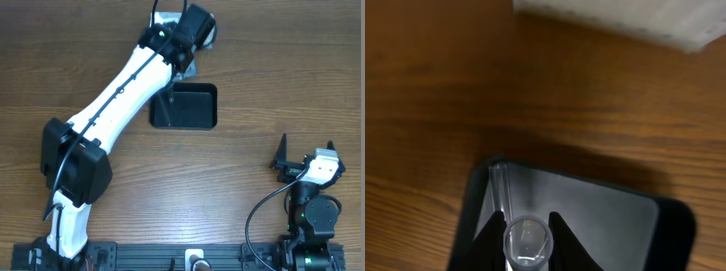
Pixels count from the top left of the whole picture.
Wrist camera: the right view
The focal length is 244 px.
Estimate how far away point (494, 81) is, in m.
0.239
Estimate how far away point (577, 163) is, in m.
0.235
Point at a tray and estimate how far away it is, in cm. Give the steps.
Position in the image: (674, 225)
Endpoints: (462, 212), (693, 215)
Size in the image = √((693 − 462)² + (215 − 212)²) = 231 px
Real size ≈ 18.4 cm
Depth = focal length × real size / size in the image = 244 × 18.4 / 231 = 19.4 cm
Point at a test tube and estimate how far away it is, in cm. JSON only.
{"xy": [527, 241], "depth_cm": 8.6}
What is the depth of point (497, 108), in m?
0.238
